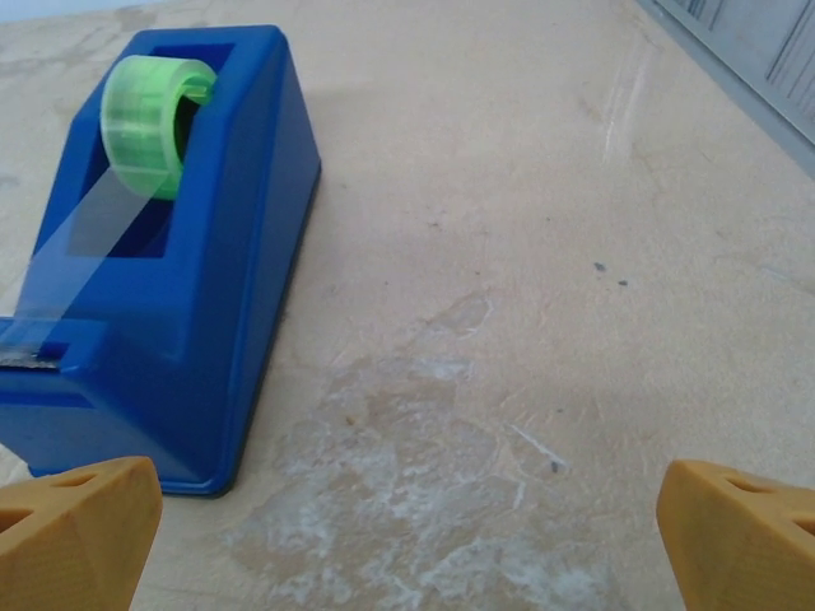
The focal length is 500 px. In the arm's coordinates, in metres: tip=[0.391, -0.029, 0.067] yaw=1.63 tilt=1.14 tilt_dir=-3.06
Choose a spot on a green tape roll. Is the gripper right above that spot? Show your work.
Green tape roll: at (154, 96)
Where the gripper would land: (419, 551)
Gap right in the image ≈ -0.069 m
Gap up in the image ≈ 0.098 m
Image right, in the arm's axes = (cos(yaw), sin(yaw)) = (cos(1.63), sin(1.63)) = (-0.059, 0.998)
Image up, in the arm's axes = (-sin(yaw), cos(yaw)) = (-0.998, -0.059)
Move = gap right × image right + gap up × image up = -0.069 × (-0.059, 0.998) + 0.098 × (-0.998, -0.059) = (-0.094, -0.075) m
Goal = tip + move = (0.391, -0.029) + (-0.094, -0.075) = (0.297, -0.104) m
Length of the move = √((-0.094)² + (-0.075)²) = 0.120 m
Lined up (within 0.02 m)? 0.120 ≥ 0.02, so no
